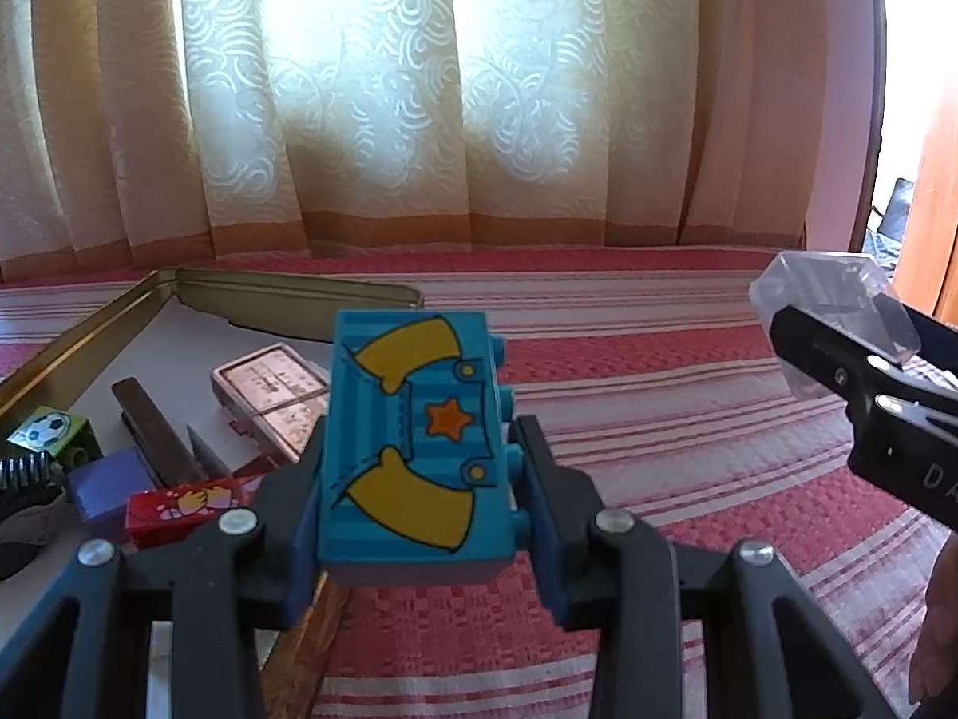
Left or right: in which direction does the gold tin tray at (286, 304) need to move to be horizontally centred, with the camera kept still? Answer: right
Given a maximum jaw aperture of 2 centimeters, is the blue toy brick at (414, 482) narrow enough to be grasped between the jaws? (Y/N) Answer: N
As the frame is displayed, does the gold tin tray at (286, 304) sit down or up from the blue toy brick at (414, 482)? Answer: up
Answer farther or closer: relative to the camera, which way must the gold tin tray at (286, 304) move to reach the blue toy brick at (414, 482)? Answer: closer
